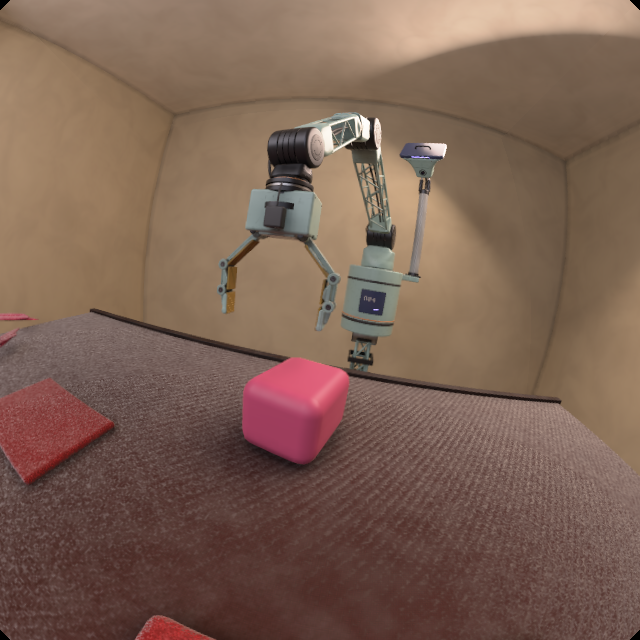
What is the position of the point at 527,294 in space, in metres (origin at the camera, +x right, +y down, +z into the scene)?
(1.798, -0.221, 1.837)

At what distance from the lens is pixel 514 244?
1789 millimetres

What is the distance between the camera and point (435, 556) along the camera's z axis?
20.8 cm

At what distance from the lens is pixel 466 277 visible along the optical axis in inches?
75.61

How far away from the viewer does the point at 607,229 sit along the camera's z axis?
43.59 inches

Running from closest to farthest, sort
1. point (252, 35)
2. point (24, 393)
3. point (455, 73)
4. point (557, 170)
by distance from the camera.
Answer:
1. point (24, 393)
2. point (252, 35)
3. point (455, 73)
4. point (557, 170)

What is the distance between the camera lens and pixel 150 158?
1.997 meters

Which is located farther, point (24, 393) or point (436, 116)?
point (436, 116)

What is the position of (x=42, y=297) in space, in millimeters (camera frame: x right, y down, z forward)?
(-2082, -169, 1236)

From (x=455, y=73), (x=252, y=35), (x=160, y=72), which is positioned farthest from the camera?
(x=160, y=72)

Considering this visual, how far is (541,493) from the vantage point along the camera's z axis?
280 millimetres

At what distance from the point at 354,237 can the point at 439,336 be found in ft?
3.447

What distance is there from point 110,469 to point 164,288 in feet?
8.361

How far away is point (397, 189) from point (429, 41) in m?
1.197

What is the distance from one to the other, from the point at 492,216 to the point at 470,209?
0.210 meters

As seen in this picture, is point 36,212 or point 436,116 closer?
point 36,212

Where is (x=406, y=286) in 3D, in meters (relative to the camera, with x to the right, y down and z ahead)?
(0.677, -0.262, 2.019)

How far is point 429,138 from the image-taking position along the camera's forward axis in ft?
5.749

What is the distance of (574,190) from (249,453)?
3.007m

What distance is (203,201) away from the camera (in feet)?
7.103

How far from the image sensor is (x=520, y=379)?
1.967 m

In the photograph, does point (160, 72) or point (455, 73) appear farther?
point (160, 72)

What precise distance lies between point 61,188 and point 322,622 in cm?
254.4
